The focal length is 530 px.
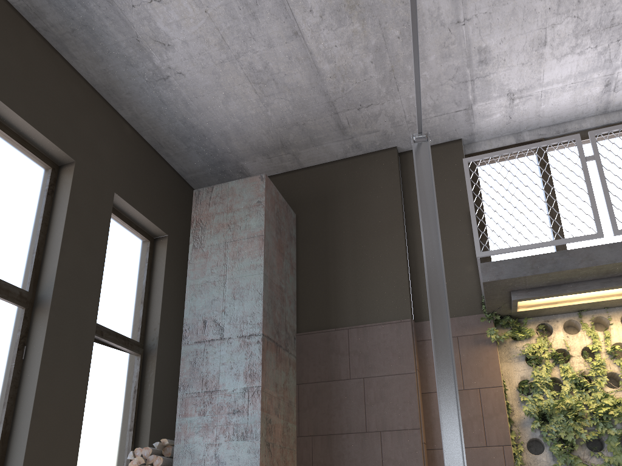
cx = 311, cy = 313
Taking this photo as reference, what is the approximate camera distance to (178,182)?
6097mm

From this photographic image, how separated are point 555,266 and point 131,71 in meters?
3.93

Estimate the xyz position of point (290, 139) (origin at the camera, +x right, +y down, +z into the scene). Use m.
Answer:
(-0.21, -1.83, 5.61)

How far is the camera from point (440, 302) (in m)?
1.73

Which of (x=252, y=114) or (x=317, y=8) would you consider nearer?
(x=317, y=8)

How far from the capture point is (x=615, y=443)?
430 centimetres

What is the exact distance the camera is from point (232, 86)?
193 inches

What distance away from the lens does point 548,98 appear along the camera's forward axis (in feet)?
16.7

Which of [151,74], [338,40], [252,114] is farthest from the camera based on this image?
[252,114]

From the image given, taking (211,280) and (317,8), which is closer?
(317,8)

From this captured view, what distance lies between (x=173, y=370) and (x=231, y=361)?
1.18 m

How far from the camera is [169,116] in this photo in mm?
5259

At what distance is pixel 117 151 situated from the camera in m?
5.09

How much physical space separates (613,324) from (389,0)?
3.27 m

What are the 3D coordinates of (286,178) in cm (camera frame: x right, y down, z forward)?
(-28, -154, 609)

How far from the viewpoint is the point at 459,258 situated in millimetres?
5186

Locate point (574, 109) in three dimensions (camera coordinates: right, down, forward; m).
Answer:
(2.59, -2.01, 5.25)

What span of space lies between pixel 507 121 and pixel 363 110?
1.49 meters

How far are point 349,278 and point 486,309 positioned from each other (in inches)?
54.6

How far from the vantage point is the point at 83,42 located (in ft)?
14.5

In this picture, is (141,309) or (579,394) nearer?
(579,394)

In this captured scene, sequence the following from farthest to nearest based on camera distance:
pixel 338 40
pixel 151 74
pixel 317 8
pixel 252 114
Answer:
1. pixel 252 114
2. pixel 151 74
3. pixel 338 40
4. pixel 317 8

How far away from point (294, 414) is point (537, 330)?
7.90 feet
